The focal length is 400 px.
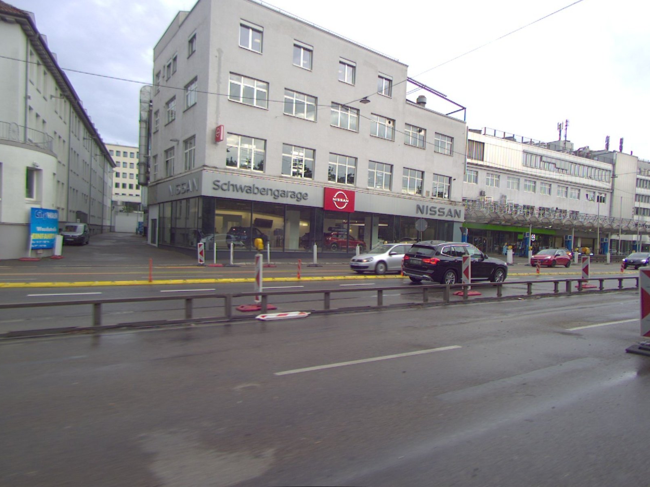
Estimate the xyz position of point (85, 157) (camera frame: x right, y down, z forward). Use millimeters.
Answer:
(-29796, -10252, 49383)

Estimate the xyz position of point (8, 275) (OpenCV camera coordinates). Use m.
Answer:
(-11.04, 1.08, 13.78)

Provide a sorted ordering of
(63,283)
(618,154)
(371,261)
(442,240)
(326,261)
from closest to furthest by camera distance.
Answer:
(63,283) < (442,240) < (371,261) < (326,261) < (618,154)

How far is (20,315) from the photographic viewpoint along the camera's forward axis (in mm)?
7885

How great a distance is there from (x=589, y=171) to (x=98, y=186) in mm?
85413

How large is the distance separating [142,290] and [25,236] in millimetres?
14951

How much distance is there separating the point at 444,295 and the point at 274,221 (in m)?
35.5

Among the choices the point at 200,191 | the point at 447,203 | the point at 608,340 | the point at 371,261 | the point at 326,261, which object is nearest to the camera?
the point at 608,340

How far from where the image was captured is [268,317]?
7801 millimetres

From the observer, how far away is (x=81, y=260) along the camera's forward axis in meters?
22.0

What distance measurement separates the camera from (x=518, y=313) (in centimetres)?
929

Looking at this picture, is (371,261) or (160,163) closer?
(371,261)

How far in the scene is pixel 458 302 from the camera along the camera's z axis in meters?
11.1

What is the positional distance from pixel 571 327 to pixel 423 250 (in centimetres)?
698

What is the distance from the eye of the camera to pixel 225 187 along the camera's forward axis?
26203 millimetres

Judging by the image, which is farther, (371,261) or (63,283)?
(371,261)

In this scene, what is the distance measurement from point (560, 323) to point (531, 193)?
212 ft

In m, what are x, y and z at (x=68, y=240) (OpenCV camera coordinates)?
(-21.22, -0.23, 32.72)

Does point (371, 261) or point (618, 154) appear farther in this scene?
point (618, 154)

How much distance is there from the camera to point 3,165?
20.0 meters

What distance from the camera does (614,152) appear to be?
75957 millimetres

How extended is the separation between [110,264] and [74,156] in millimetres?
29461

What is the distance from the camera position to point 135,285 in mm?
11614
